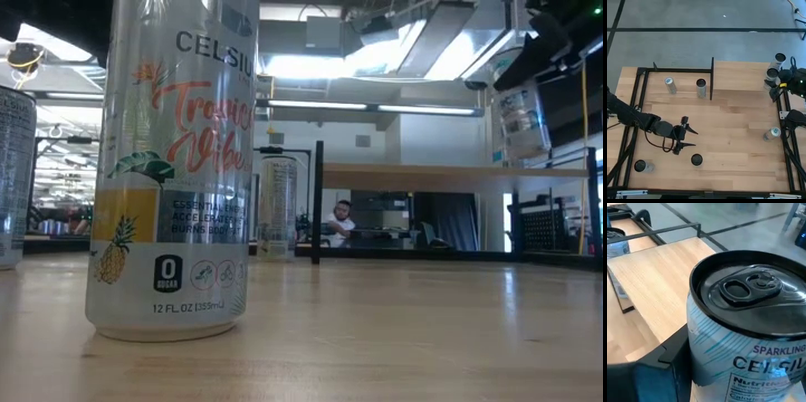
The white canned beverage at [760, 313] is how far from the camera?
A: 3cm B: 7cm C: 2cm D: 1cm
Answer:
B
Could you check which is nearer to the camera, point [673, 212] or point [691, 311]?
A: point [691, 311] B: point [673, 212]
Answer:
A
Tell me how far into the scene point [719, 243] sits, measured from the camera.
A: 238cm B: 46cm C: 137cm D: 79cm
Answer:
A
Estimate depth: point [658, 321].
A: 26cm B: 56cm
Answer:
A
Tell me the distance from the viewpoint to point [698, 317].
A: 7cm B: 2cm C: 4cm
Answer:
A
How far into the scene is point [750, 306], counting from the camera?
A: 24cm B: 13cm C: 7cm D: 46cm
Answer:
C
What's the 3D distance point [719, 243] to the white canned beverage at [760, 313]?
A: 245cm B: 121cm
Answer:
A
